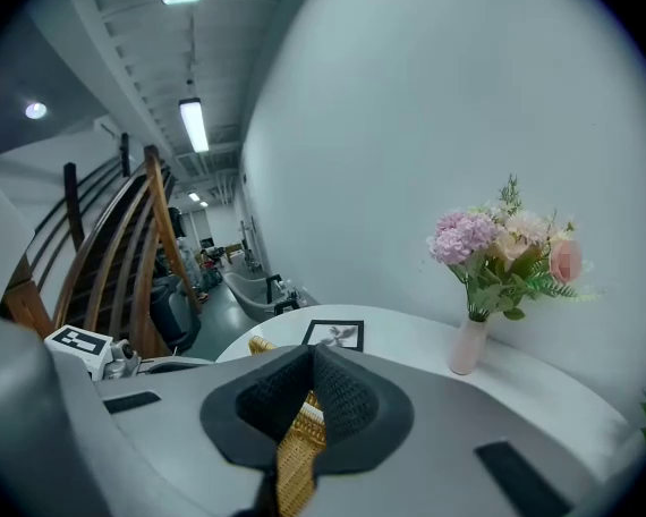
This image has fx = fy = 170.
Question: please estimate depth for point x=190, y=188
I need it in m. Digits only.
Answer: 3.759

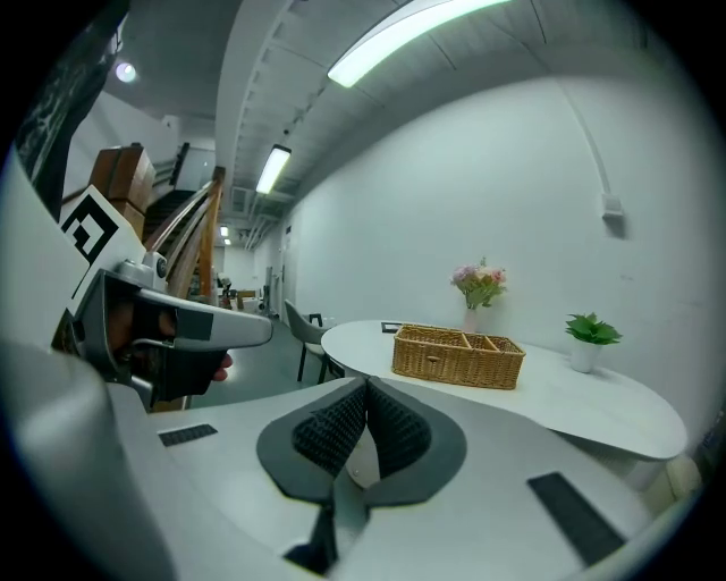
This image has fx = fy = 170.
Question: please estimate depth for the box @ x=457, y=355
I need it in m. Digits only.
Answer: 0.347

